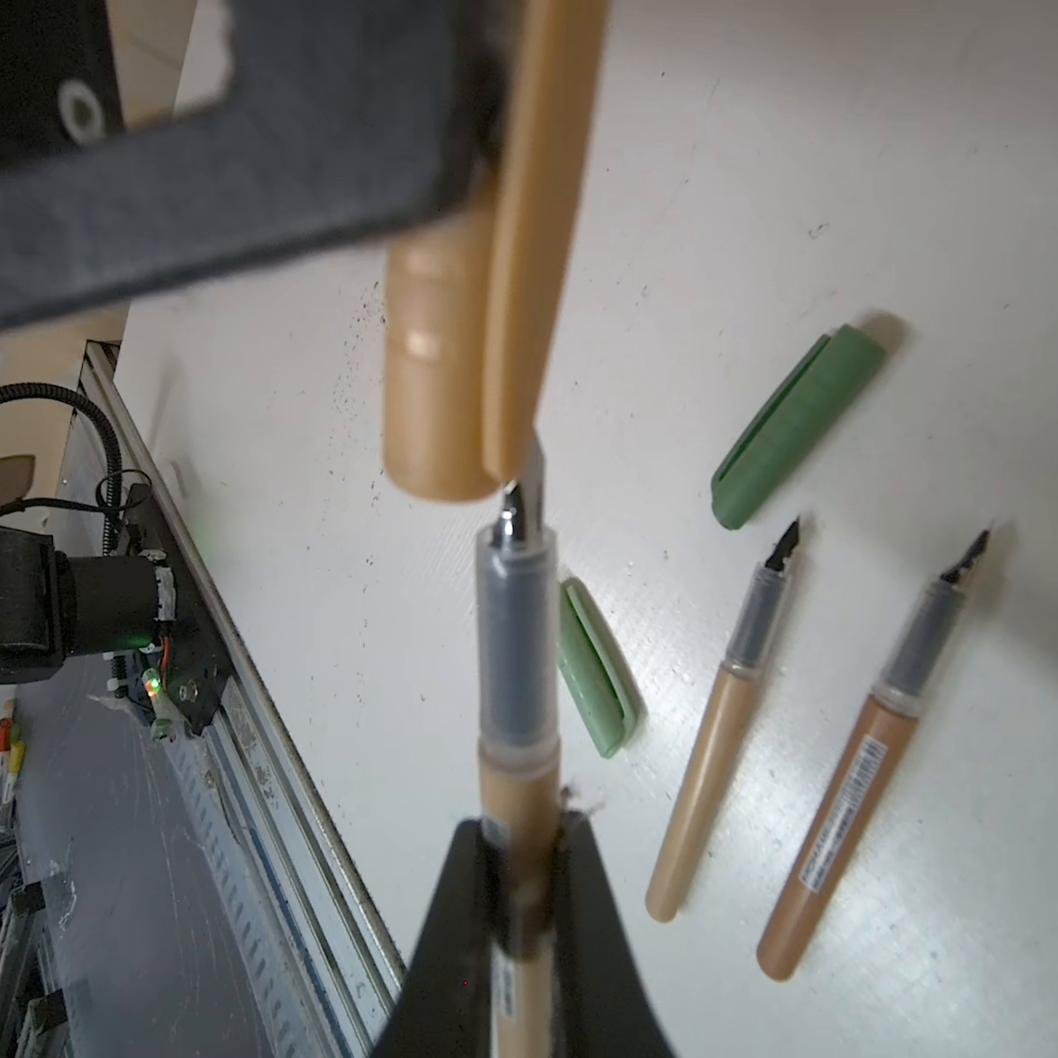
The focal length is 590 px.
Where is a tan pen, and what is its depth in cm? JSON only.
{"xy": [735, 696], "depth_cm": 16.9}
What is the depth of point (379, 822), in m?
0.287
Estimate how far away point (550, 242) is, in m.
0.045
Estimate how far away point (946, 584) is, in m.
0.139
